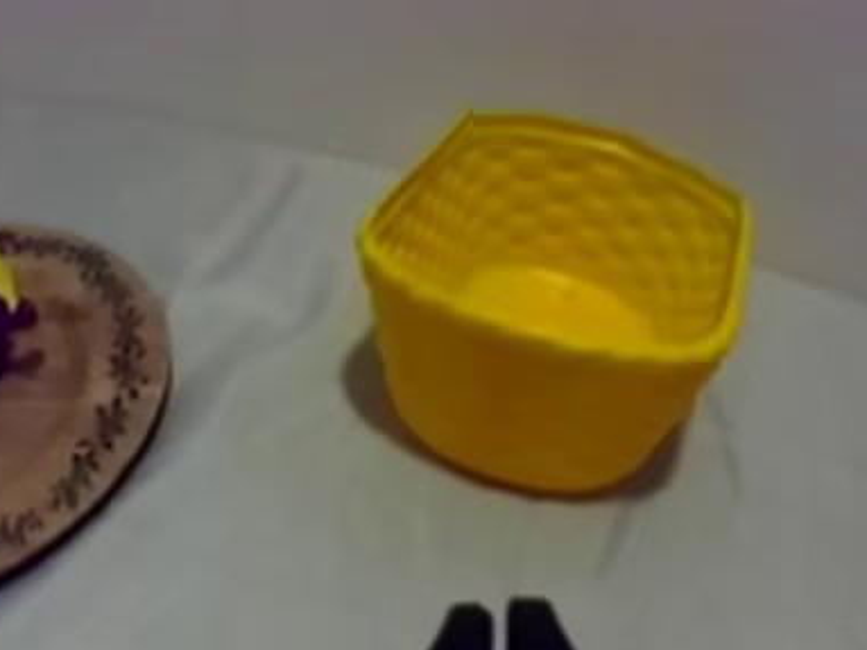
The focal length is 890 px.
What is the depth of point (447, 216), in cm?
50.0
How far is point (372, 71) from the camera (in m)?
0.602
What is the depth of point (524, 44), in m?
0.578
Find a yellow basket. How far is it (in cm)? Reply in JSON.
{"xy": [548, 225], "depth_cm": 55.5}
